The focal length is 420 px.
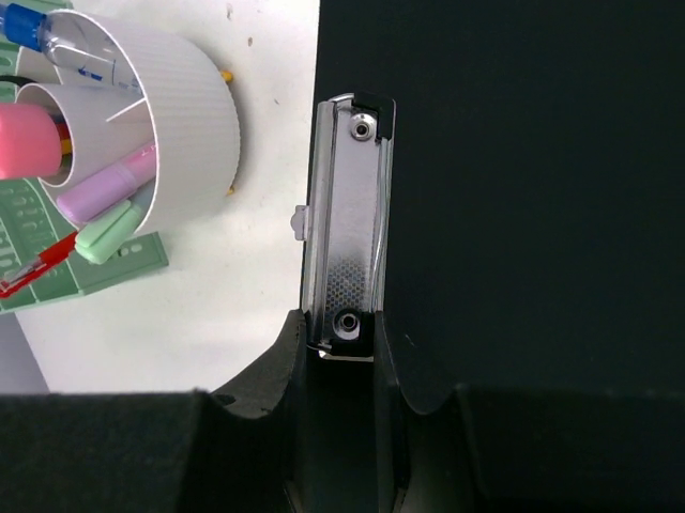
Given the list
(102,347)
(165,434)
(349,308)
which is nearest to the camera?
(165,434)

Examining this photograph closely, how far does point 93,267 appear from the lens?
0.361 metres

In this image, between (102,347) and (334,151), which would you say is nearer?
(334,151)

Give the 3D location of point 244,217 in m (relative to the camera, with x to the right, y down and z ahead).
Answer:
(-0.088, -0.036, 0.357)

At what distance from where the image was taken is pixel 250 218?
1.163 ft

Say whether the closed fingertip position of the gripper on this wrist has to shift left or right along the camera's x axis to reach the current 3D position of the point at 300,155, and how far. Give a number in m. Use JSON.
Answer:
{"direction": "left", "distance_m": 0.034}

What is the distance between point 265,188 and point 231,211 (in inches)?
1.75

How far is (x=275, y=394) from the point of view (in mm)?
78

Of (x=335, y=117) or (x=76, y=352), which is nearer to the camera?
(x=335, y=117)

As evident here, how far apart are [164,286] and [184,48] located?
0.244 metres

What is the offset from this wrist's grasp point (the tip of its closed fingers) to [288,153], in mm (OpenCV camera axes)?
(-43, -104, 170)

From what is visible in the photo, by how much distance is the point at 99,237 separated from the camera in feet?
0.865

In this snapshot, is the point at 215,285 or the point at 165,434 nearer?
the point at 165,434

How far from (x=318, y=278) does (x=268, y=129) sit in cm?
21.2

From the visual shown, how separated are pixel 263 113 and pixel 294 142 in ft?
0.113

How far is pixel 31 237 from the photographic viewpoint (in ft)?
1.296

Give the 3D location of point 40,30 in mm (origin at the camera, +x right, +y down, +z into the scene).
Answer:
(-185, -138, 250)

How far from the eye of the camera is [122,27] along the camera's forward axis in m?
0.254

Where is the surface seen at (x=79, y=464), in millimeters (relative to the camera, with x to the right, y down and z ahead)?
(-20, 15, 31)

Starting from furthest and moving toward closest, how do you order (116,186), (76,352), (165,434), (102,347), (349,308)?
1. (76,352)
2. (102,347)
3. (116,186)
4. (349,308)
5. (165,434)

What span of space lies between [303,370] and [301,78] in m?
0.254

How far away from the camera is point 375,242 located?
0.474 feet

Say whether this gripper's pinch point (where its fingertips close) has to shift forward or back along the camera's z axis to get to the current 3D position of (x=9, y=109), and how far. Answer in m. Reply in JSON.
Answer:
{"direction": "forward", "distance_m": 0.080}

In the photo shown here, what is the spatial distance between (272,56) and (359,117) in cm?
19.3

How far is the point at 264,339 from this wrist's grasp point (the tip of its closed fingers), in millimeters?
256

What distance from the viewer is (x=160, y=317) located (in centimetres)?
45.6

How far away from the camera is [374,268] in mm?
144
